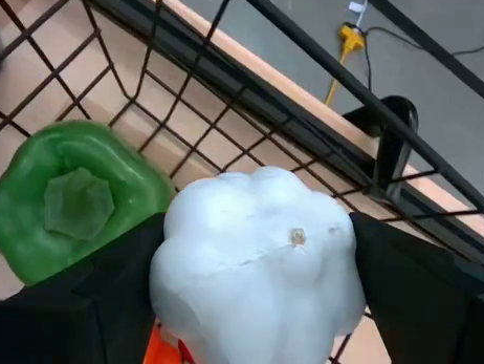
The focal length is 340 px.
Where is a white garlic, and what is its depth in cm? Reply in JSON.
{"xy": [258, 260], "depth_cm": 7.8}
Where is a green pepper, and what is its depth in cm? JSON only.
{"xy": [69, 200], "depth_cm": 13.5}
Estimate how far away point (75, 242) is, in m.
0.135
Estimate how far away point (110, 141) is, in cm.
14.6
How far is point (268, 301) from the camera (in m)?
0.077
